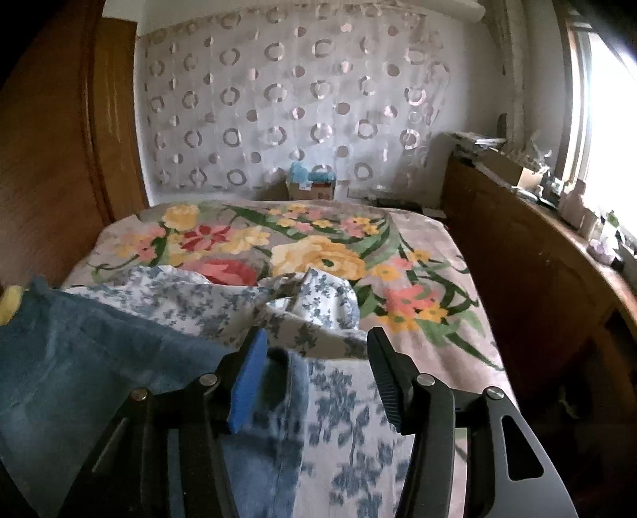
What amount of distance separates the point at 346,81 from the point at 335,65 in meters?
0.150

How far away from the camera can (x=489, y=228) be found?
1134mm

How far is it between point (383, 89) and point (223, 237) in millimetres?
1504

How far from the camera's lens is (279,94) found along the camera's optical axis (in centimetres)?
142.1

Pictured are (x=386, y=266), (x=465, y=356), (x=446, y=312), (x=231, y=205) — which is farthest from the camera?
(x=231, y=205)

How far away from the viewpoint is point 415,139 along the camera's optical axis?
1510 mm

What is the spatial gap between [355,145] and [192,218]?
128.0 centimetres

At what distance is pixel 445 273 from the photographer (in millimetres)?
687

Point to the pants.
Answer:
[99,366]

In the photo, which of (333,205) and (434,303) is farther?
(333,205)

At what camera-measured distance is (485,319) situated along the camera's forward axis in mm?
538

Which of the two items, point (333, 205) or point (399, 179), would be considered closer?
point (333, 205)

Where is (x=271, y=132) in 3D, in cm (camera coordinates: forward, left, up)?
(160.3, 30.1, 105.0)

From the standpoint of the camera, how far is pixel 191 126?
5.024ft

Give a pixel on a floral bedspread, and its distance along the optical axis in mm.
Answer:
[319,255], 741 mm

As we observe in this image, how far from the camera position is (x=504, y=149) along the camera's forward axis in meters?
1.086

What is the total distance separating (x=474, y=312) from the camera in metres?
0.556

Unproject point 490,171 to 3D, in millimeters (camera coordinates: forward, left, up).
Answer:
(1106, -1048, 619)

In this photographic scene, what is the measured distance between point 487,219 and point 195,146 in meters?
2.100
